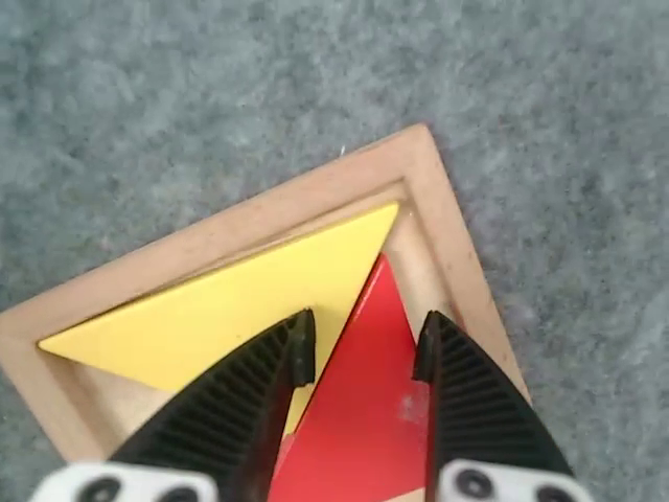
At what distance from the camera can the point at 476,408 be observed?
0.092 metres

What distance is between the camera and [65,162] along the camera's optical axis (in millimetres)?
117

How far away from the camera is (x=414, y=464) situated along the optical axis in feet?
0.455

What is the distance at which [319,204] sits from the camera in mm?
121

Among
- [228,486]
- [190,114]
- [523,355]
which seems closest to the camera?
[228,486]

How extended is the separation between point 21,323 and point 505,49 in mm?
142

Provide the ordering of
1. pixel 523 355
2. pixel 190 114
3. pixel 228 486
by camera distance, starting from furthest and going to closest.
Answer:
pixel 523 355
pixel 190 114
pixel 228 486

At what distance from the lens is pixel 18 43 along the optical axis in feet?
0.358

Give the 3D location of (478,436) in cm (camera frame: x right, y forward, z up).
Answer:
(2.4, 8.5, -3.3)

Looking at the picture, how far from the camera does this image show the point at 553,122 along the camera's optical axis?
12.5cm

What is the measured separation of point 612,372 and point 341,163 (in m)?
0.104

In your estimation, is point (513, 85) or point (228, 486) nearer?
point (228, 486)

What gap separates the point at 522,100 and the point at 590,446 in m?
0.109

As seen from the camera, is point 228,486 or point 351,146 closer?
point 228,486

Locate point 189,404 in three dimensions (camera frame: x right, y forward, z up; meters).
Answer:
(-0.029, 0.090, -0.029)

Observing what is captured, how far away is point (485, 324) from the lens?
13.6 cm

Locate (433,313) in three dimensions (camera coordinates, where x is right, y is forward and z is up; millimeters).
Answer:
(23, 124, -16)

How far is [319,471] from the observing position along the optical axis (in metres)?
0.137

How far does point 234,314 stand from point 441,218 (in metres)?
0.060

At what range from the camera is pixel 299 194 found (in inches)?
4.72

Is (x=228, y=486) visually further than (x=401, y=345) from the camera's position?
No

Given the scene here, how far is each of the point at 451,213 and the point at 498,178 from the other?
0.055ft
